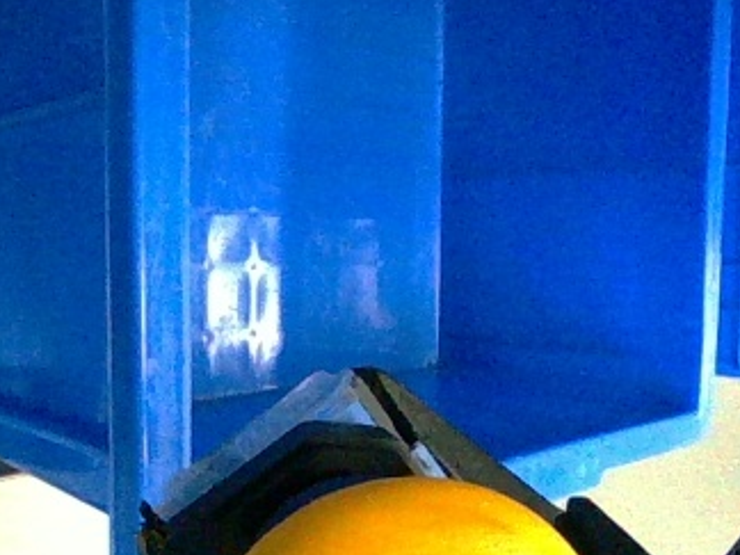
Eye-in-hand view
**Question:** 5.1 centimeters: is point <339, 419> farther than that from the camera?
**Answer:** yes

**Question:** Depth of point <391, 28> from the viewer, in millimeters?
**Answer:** about 539 millimeters

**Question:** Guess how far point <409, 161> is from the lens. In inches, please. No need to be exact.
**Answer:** about 22 inches

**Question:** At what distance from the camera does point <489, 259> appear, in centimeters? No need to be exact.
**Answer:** about 56 centimeters

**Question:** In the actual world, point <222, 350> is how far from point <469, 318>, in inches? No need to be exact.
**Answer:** about 7 inches

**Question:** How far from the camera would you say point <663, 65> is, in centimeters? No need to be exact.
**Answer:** about 48 centimeters

